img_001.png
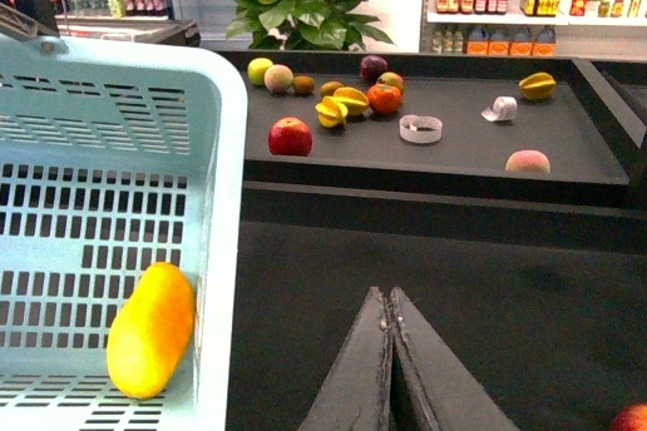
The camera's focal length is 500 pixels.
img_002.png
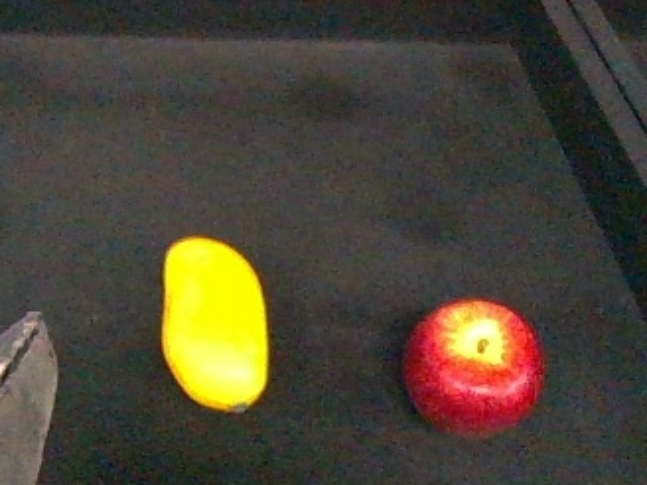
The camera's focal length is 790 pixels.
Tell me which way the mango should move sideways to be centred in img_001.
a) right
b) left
a

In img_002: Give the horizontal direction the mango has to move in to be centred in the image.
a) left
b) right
b

